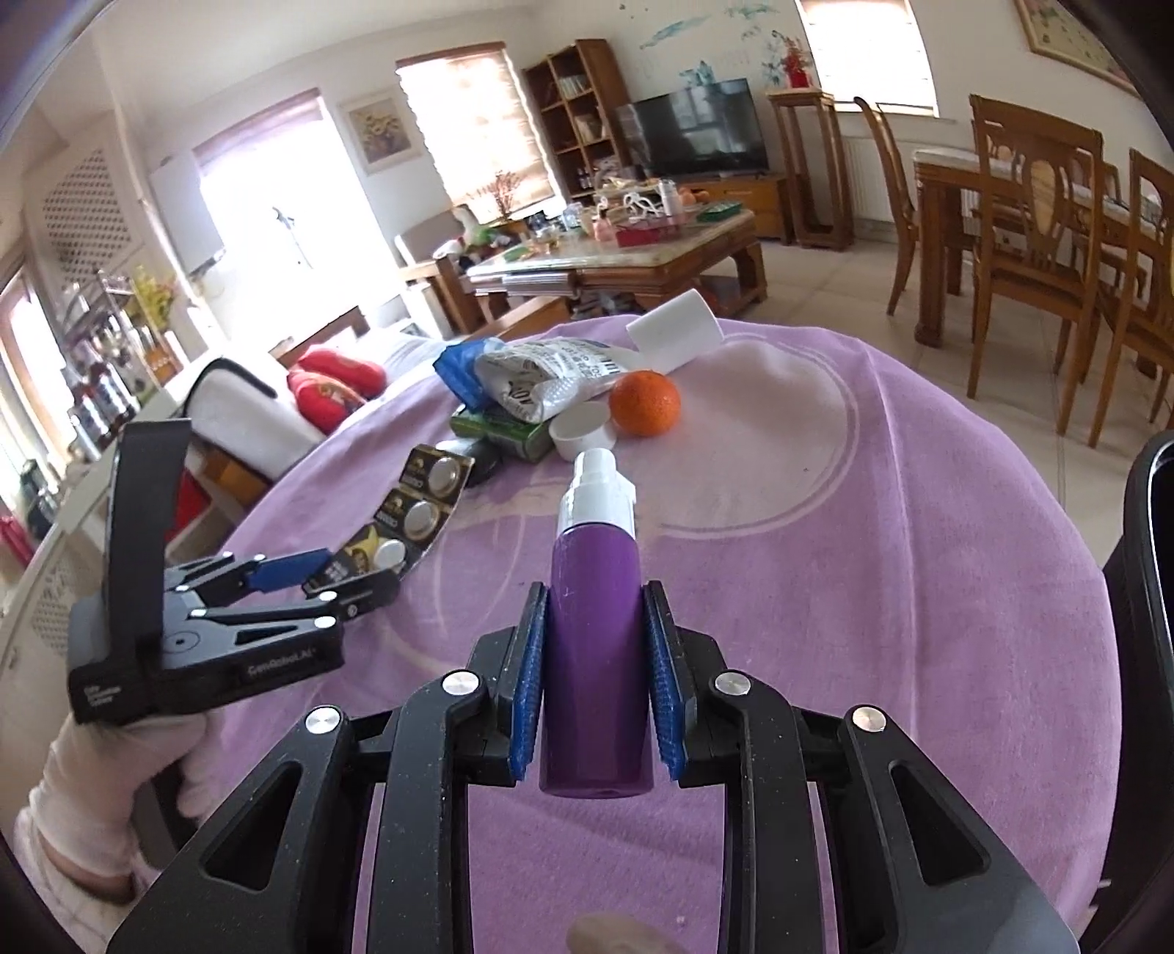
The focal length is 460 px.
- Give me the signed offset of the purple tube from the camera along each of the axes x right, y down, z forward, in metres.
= (0.002, 0.051, 0.083)
